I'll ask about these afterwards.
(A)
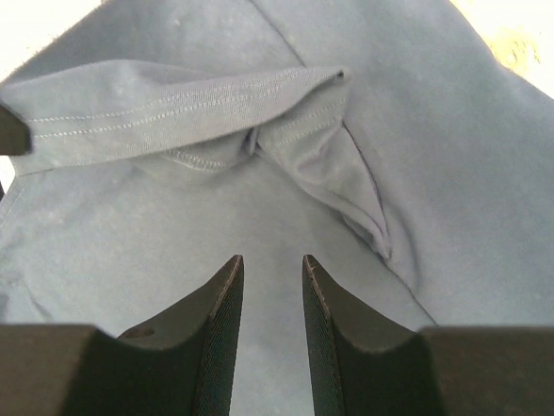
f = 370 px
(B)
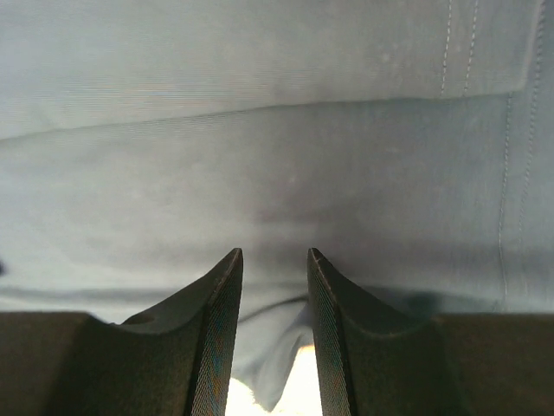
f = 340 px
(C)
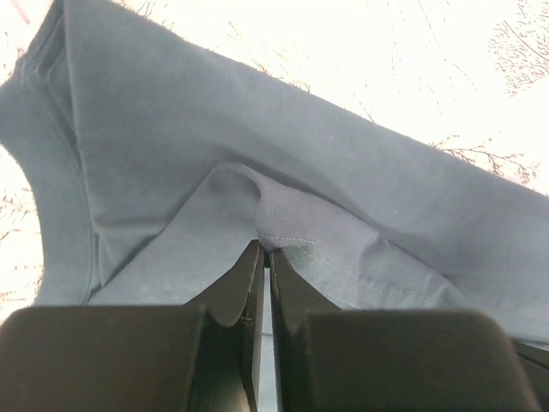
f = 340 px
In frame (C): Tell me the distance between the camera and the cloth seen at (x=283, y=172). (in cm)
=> It's roughly 18.4 cm from the lens.
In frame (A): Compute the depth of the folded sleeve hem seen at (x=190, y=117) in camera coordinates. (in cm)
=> It's about 15.4 cm away.
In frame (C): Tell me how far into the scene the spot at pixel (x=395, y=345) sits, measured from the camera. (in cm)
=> Depth: 3.1 cm.
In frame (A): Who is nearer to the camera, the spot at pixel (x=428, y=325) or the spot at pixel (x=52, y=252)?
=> The closer one is the spot at pixel (x=428, y=325).
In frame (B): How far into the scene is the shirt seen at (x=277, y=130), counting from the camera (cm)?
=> Roughly 13.7 cm.
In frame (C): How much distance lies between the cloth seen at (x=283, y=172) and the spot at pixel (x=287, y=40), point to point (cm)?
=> Roughly 6.5 cm in a straight line.
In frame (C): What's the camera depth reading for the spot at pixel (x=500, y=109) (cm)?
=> Estimated at 19.6 cm.
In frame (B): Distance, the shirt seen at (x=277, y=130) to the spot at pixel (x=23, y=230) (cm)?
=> That's roughly 22.6 cm.
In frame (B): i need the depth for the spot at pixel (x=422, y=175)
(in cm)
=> The depth is 12.6 cm.
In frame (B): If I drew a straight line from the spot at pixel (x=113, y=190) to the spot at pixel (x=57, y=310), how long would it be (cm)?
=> My estimate is 19.3 cm.
